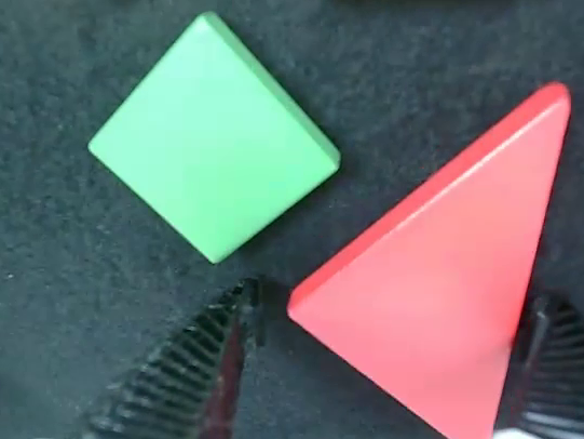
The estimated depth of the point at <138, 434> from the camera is 3 in.
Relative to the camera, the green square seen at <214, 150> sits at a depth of 4 in.
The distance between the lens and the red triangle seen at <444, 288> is 4 in.
